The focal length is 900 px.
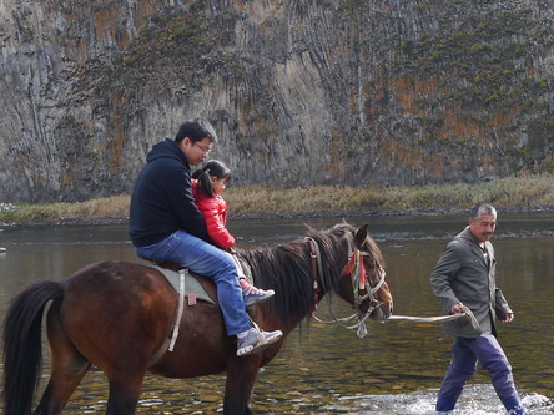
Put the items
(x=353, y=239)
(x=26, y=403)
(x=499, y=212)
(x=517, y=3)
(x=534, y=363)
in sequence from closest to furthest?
(x=26, y=403), (x=353, y=239), (x=534, y=363), (x=499, y=212), (x=517, y=3)

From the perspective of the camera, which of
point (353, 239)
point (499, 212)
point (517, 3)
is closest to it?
point (353, 239)

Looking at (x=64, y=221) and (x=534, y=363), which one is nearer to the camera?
(x=534, y=363)

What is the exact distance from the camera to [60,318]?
7388 mm

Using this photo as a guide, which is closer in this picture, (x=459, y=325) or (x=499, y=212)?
(x=459, y=325)

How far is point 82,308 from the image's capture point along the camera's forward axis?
23.9ft

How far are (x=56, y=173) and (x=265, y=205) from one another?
16.8 meters

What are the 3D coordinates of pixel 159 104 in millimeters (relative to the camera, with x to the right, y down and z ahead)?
(-7811, -6944, 60909)

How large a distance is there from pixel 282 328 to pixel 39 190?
57.1 m

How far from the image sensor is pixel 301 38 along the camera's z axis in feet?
194

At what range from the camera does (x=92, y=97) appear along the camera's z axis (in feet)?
206

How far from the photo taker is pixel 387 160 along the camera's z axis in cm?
5612

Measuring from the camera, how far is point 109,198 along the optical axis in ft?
195

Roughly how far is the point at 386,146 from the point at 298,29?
1007 centimetres

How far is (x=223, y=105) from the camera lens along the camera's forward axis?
59972 millimetres

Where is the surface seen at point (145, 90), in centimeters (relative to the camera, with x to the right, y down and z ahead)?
(-878, -791, 6133)

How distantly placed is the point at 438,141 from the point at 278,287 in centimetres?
4787

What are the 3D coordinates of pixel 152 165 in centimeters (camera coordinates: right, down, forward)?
(-105, -37, 781)

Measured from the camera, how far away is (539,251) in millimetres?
27556

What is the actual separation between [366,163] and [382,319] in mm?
47564

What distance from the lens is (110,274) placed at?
7.37m

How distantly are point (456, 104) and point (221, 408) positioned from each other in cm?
4721

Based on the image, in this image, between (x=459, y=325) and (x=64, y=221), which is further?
(x=64, y=221)
